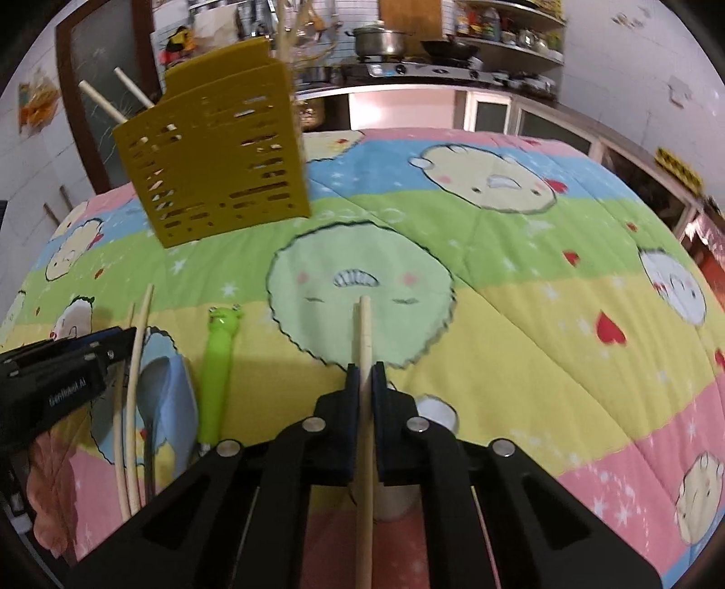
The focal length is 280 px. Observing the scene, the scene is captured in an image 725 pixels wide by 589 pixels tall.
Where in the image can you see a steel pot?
(379, 40)

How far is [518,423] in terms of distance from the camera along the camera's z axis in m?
0.105

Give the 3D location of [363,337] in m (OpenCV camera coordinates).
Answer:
(0.000, 0.019, 0.135)

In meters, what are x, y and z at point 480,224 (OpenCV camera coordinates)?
(0.090, -0.056, 0.196)

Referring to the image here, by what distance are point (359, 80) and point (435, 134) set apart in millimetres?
936

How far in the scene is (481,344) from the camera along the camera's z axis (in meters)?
0.135

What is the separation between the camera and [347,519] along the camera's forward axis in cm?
8.6

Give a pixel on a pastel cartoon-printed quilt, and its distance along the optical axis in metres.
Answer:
(520, 253), 0.172 metres

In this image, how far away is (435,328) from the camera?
0.144 metres

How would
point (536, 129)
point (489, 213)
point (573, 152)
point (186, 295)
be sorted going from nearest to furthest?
point (186, 295)
point (489, 213)
point (573, 152)
point (536, 129)

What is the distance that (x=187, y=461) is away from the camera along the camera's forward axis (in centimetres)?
9.4

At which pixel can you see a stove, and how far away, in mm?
(421, 70), 892 mm

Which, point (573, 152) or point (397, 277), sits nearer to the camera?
point (397, 277)

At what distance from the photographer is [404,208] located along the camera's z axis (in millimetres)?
214

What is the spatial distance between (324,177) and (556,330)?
0.245 metres

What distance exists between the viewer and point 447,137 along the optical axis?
31.1 centimetres

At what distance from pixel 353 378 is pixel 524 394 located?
0.084 metres

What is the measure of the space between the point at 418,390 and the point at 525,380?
5.5 centimetres

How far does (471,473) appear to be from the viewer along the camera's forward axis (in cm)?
6.4

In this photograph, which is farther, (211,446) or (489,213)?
(489,213)
